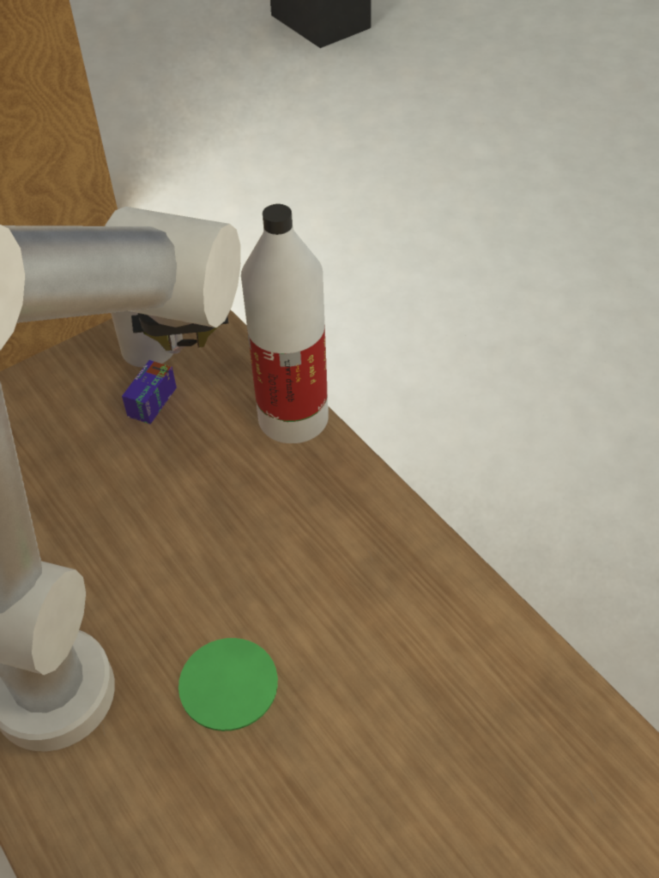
For the bottle at (x=286, y=331) versus the surface at (x=29, y=685), closer to the camera is the surface at (x=29, y=685).
For the surface at (x=204, y=662) versus the box at (x=149, y=392), closer to the camera is the surface at (x=204, y=662).
For the surface at (x=475, y=21) versus the surface at (x=30, y=727), closer to the camera is the surface at (x=30, y=727).
For the coaster at (x=228, y=684) versus the surface at (x=167, y=375), closer to the camera is the coaster at (x=228, y=684).
The z-distance from the camera to the surface at (x=320, y=414) is 117.9 cm.
The vector from the coaster at (x=228, y=684) to the bottle at (x=286, y=331) has a length of 37.4 cm.
The distance separating the box at (x=149, y=392) and the surface at (x=30, y=727) is roughly 43.3 cm.
From the viewpoint of this photo, the surface at (x=354, y=625) is 103.0 cm away.
